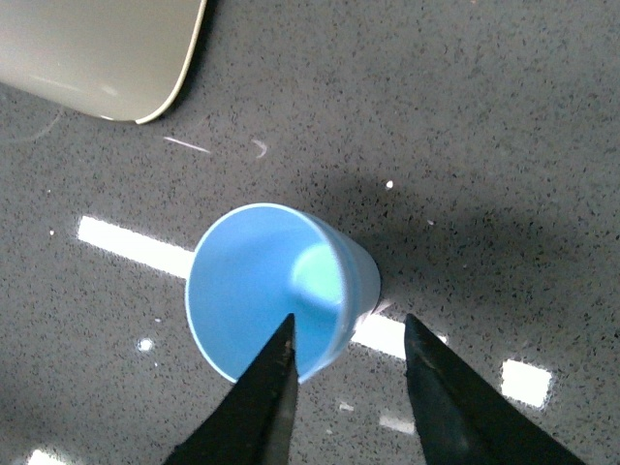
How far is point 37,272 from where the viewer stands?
1.136 ft

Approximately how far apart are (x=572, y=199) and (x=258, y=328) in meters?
0.180

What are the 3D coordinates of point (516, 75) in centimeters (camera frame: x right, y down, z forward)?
(11.7, -9.2, 21.6)

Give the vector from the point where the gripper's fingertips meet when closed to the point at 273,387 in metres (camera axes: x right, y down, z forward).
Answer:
(-0.015, 0.005, -0.029)

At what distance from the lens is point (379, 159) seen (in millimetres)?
243

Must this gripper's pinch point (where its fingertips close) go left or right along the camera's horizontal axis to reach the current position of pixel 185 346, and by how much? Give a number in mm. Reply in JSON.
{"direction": "left", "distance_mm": 101}

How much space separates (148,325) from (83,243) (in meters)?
0.096

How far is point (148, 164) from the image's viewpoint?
1.007 ft

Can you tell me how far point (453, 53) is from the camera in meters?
0.229

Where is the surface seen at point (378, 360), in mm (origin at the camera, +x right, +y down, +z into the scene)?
(42, 76, 238)

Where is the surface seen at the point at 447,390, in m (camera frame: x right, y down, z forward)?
(0.026, 0.029, 0.073)

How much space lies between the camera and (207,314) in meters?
0.174

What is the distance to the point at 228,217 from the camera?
0.166m

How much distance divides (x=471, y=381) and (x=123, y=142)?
1.061ft

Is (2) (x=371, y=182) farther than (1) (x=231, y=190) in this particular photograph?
No

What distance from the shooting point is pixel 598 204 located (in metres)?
0.201

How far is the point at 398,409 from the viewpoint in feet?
0.763

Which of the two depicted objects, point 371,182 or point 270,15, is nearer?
point 371,182

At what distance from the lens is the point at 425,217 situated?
0.758 ft

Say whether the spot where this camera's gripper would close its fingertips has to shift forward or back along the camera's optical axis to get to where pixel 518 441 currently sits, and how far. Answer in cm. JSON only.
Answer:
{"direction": "back", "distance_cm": 4.0}

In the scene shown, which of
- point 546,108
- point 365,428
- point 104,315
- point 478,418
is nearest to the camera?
point 478,418

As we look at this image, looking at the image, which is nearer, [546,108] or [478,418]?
[478,418]

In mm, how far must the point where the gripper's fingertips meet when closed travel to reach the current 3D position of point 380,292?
144

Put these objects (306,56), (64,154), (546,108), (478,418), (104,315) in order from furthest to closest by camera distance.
(64,154), (104,315), (306,56), (546,108), (478,418)

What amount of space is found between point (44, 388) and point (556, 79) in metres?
0.451

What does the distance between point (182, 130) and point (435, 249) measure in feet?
0.679
